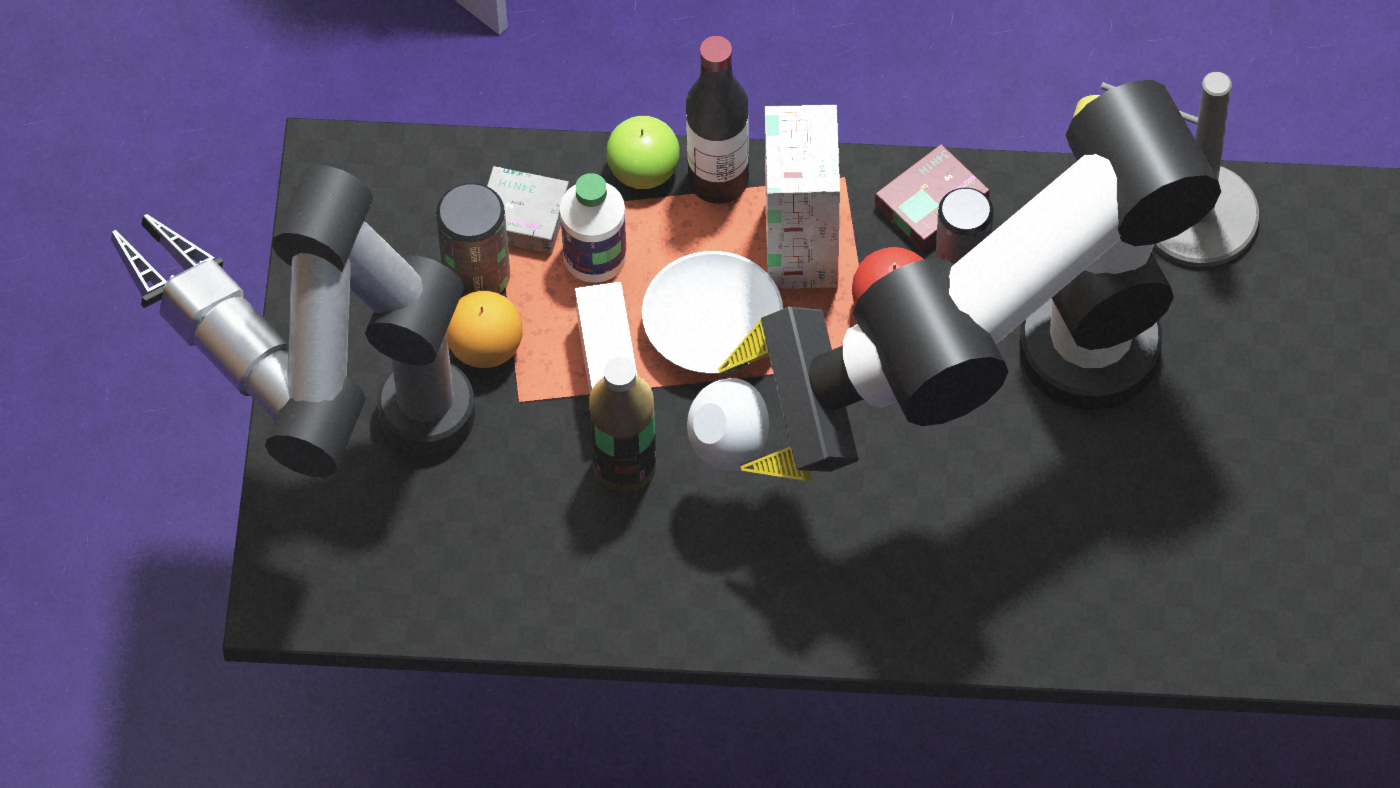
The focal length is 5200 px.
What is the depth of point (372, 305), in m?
4.794
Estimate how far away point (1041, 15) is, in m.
5.995
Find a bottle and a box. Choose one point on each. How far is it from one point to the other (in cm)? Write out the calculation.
Bottle: at (622, 428), depth ≈ 485.4 cm
Box: at (802, 196), depth ≈ 492.1 cm
Gap in the image plane ≈ 27.7 cm
Depth gap = 492.1 - 485.4 = 6.7 cm
Straight-line distance = √(gap in the image plane² + depth gap²) = √(27.7² + 6.7²) = 28.5 cm
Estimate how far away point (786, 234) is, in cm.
498.1
